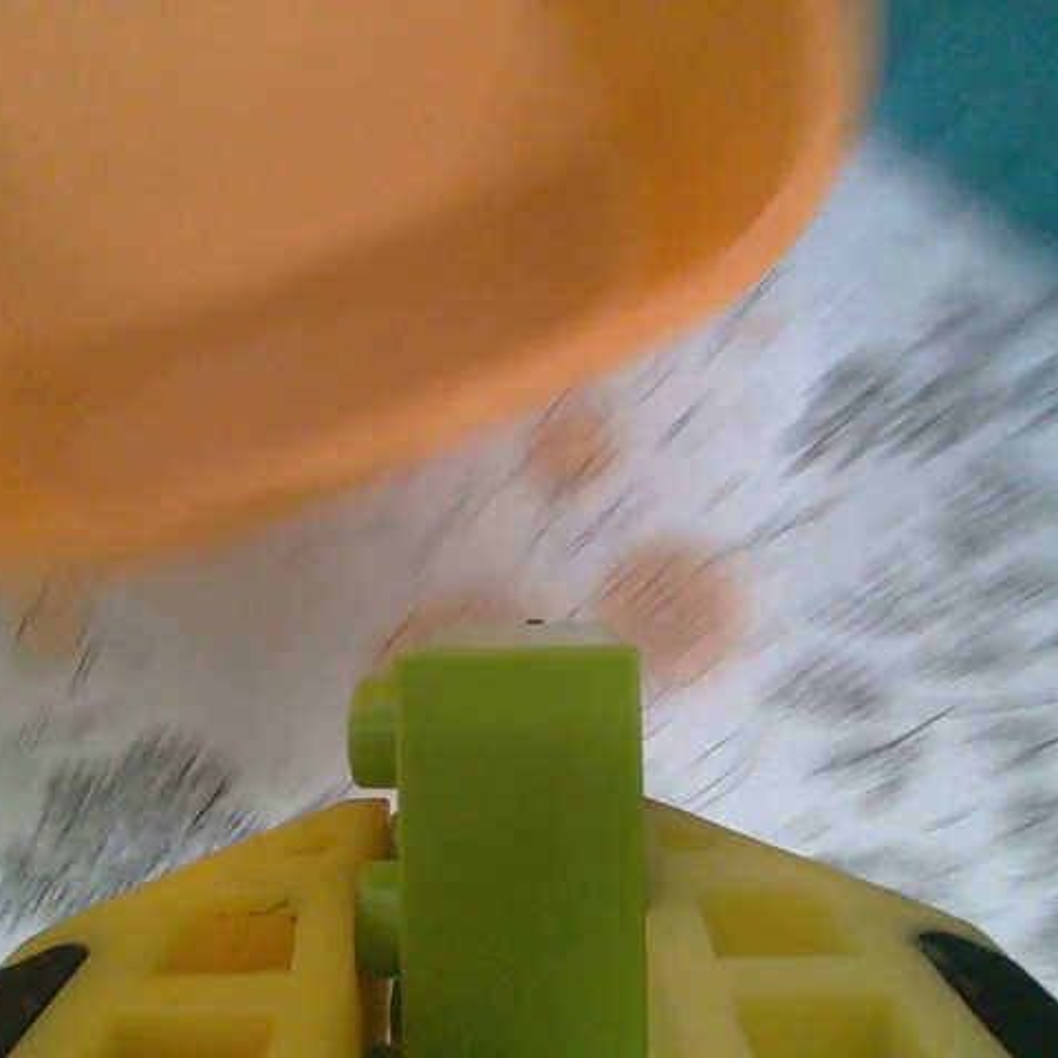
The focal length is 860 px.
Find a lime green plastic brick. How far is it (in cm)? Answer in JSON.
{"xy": [519, 862], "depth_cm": 6.5}
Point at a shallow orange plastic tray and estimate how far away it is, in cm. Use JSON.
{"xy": [214, 221], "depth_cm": 16.8}
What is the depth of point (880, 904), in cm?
6.7
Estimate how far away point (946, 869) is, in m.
0.17
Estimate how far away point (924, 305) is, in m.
0.19
